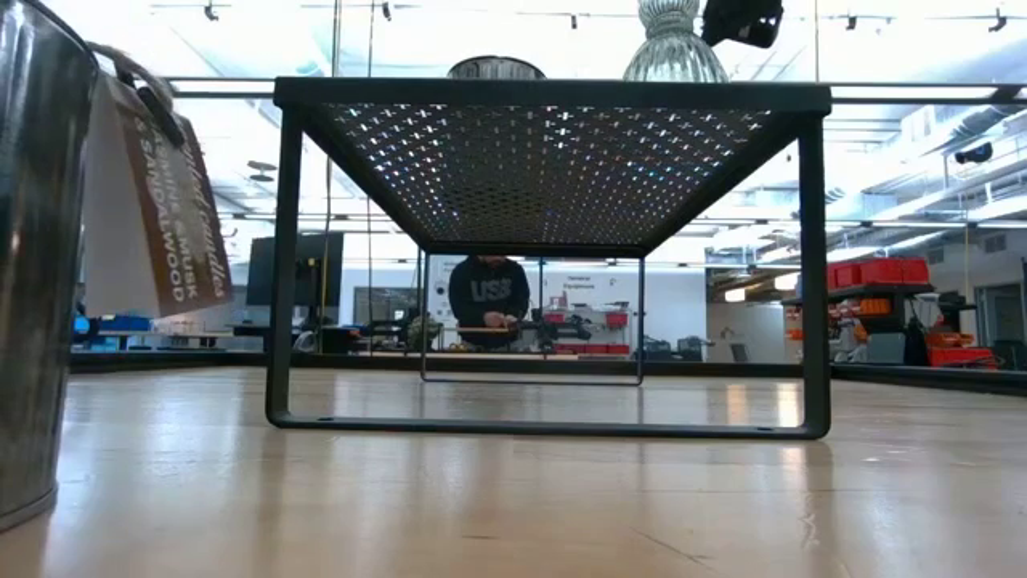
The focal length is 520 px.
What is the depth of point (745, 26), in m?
0.473
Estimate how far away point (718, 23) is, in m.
0.403
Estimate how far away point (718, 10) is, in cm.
38.0
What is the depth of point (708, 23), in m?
0.405
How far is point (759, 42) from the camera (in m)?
0.475
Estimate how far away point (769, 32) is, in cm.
45.8
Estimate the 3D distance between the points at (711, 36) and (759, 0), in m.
0.049
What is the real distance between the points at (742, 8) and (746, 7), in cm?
0.4
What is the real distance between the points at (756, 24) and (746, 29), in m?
0.010
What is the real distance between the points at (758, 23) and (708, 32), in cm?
11.3
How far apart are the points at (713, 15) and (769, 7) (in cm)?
7.3
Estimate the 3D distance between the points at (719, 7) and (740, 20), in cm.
3.7
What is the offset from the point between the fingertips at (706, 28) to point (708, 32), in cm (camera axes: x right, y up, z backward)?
0.4, 0.1, -0.9
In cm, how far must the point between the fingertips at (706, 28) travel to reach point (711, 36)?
1.0
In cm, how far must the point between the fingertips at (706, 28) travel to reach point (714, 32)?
1.1
